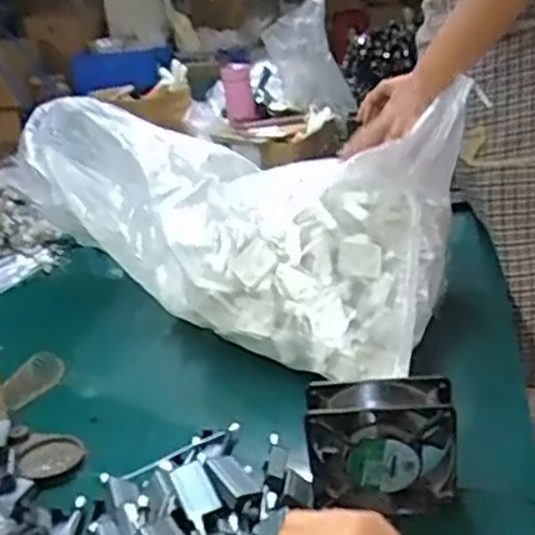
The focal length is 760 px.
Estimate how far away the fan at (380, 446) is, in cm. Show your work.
Opposite edges: (306, 444), (456, 444)
Real size ≈ 12.5 cm
Size in pixels = 456 - 306 = 150 px
Distance from the camera = focal length · real size / size in pixels = 760 · 12.5 / 150 = 63.3 cm
